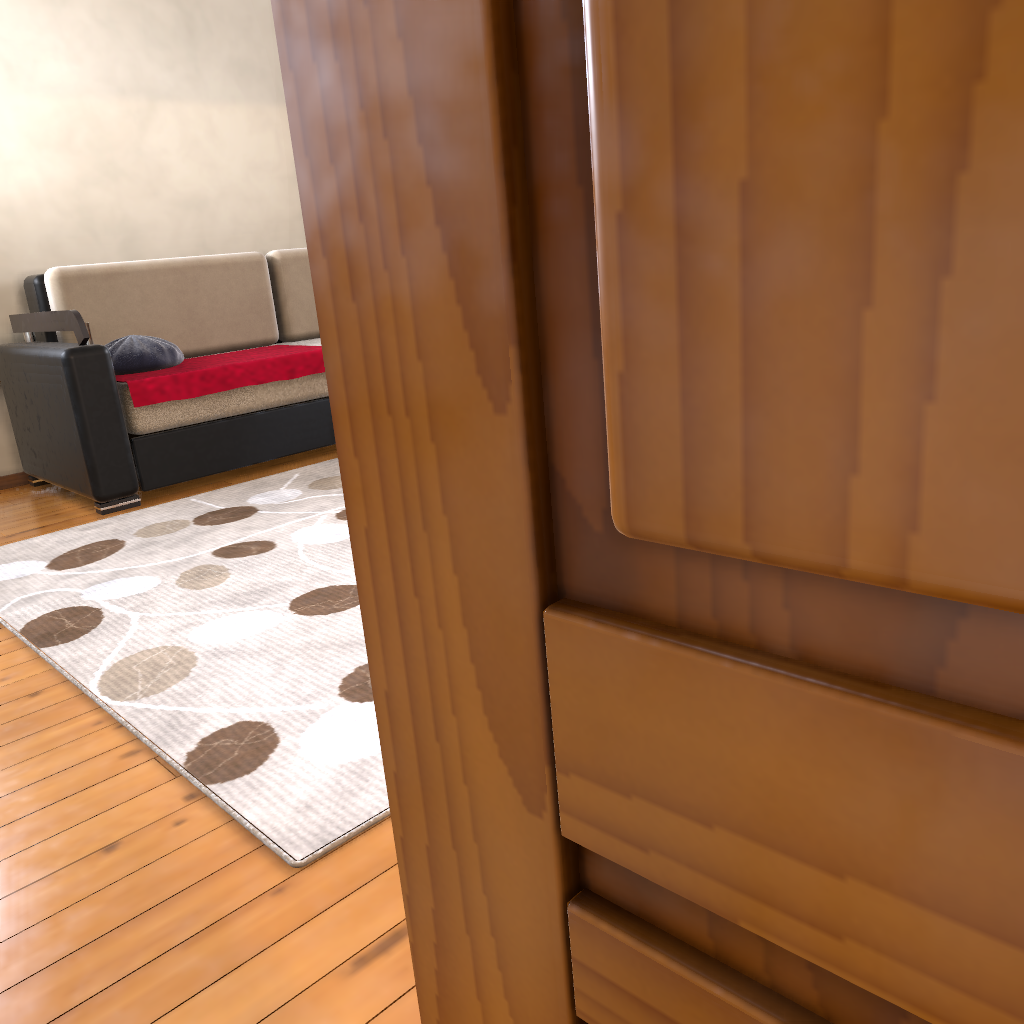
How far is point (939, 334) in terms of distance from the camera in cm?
20.5

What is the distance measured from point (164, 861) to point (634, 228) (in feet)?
4.129

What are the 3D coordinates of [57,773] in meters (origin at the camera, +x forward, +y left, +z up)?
(1.491, 0.770, -0.443)

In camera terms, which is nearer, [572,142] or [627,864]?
[572,142]

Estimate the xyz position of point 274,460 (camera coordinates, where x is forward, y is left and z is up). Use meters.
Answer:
(3.752, 1.012, 0.220)

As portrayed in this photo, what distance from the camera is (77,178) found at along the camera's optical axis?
12.097 ft

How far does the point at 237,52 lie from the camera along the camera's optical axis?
4073 mm

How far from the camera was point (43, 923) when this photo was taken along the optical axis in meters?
1.142

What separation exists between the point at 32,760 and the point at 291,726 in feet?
1.480

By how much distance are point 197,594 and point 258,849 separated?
1.121 meters

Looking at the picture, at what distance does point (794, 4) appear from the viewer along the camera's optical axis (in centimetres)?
20.7

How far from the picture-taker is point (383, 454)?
360 millimetres

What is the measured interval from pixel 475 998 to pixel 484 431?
0.945 feet

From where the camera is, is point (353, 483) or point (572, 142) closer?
point (572, 142)

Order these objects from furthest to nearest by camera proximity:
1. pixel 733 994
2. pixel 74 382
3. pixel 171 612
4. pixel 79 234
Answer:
1. pixel 79 234
2. pixel 74 382
3. pixel 171 612
4. pixel 733 994

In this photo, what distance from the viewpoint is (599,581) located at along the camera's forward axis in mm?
313

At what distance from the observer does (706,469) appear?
10.18 inches

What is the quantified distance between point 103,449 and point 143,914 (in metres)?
2.268

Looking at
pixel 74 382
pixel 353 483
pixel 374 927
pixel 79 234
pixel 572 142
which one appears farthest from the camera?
pixel 79 234

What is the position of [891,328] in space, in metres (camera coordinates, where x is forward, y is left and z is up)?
(0.212, -0.091, 0.044)

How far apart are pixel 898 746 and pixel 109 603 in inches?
90.63

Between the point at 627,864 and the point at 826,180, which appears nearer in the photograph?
the point at 826,180

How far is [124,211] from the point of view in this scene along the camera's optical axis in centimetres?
383.6
